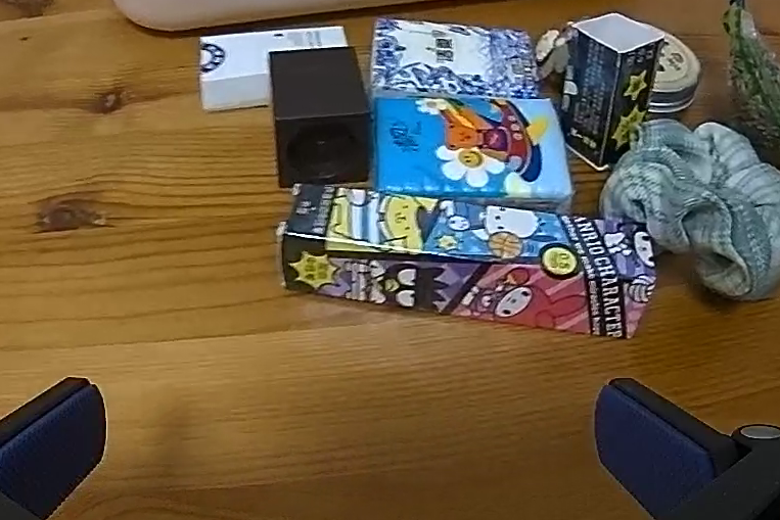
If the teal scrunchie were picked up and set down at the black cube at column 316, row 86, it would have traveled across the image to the left.
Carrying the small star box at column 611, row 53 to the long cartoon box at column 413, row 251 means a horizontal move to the left in the frame.
